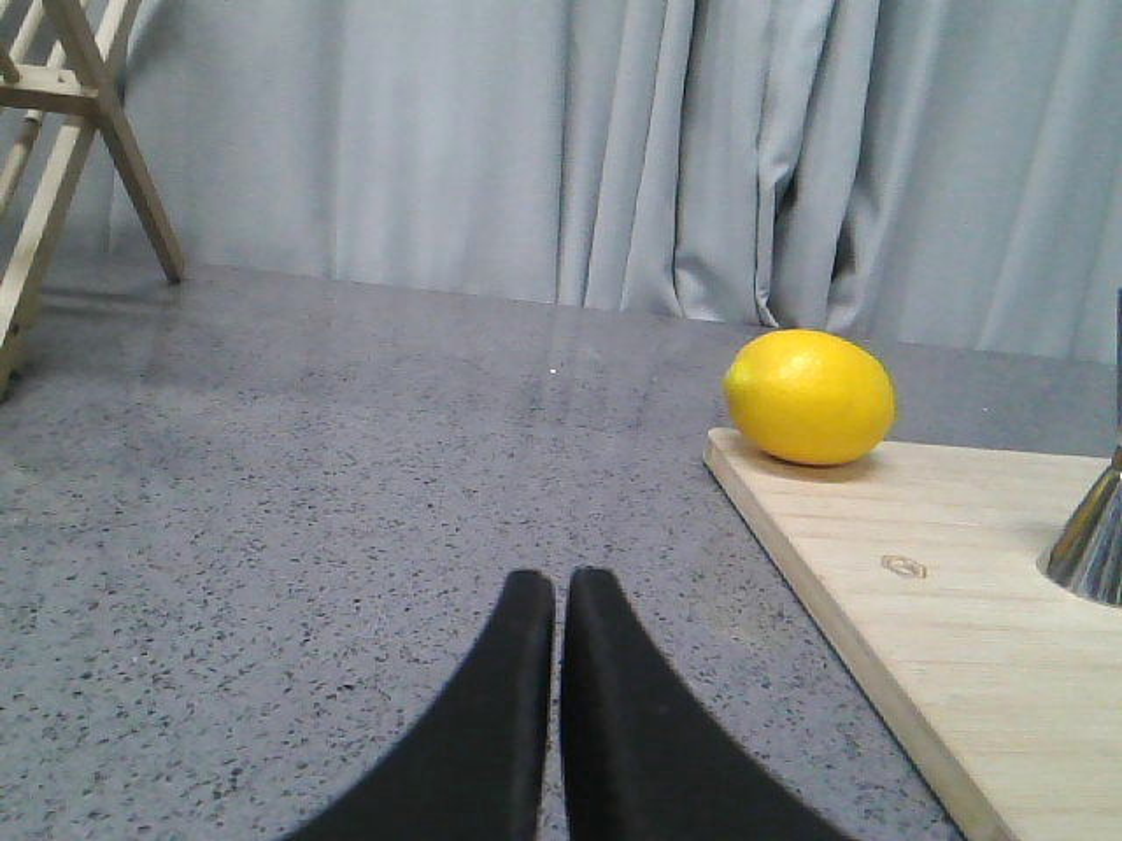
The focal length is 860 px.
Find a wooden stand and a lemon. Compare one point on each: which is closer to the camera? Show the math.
Wooden stand: at (72, 86), depth: about 46.7 cm
Lemon: at (809, 393), depth: about 38.8 cm
Compare the depths: 38.8 < 46.7
Closer: lemon
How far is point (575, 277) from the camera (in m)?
0.775
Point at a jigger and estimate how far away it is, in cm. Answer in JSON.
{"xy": [1080, 561], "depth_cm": 33.7}
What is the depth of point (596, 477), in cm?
42.5
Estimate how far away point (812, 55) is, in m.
0.701
